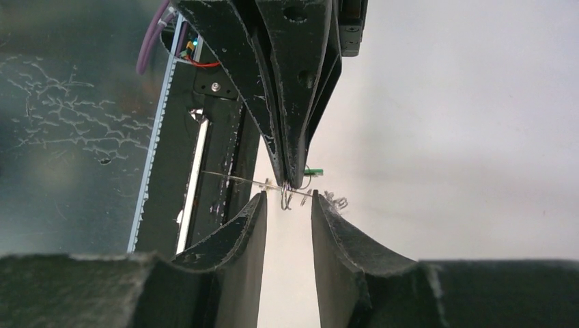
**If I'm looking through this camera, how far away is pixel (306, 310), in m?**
0.455 meters

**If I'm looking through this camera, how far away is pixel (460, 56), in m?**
0.548 meters

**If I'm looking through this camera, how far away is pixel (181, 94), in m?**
0.464 meters

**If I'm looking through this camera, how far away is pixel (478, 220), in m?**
0.511 meters

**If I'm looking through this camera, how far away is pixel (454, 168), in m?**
0.517 meters

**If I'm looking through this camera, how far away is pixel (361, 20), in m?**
0.128 meters

